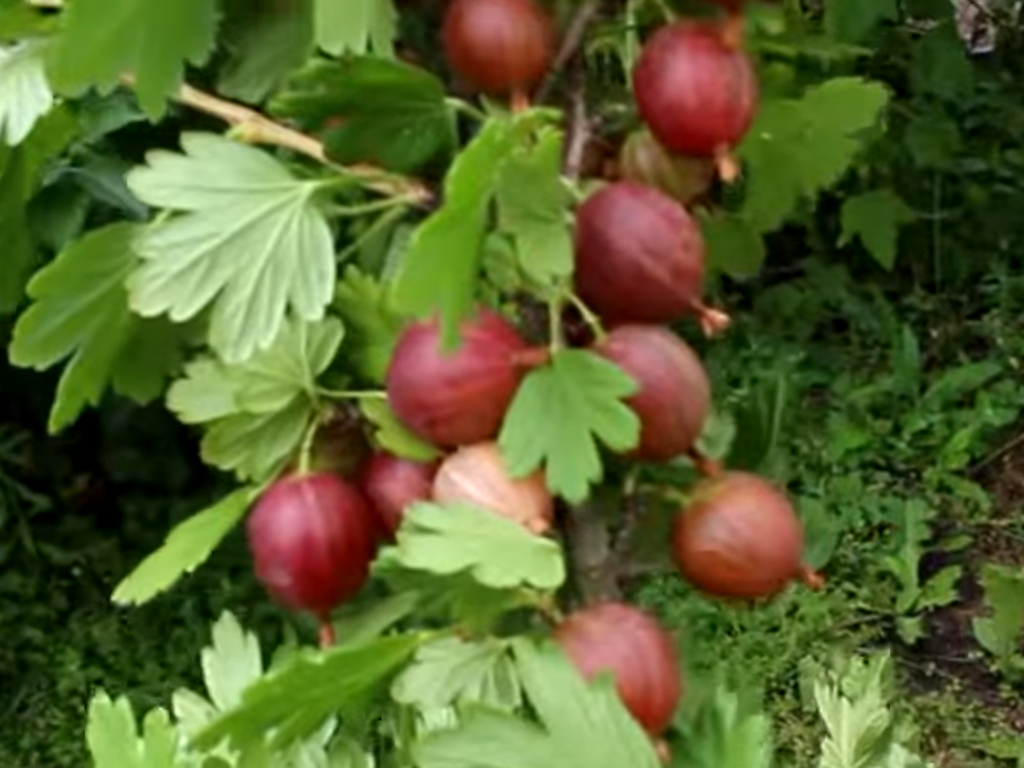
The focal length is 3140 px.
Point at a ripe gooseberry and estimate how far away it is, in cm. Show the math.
Pixel: (311, 542)
Edge pixels: (309, 472), (329, 640)
Span in the image = sqrt((329 - 309)^2 + (640 - 472)^2) = 169 px
Real span: about 2.6 cm
Distance from the camera = focal length * real span / span in the image = 3140 * 2.6 / 169 = 48.3 cm
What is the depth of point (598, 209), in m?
0.459
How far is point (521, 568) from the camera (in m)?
0.450
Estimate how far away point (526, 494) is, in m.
0.462
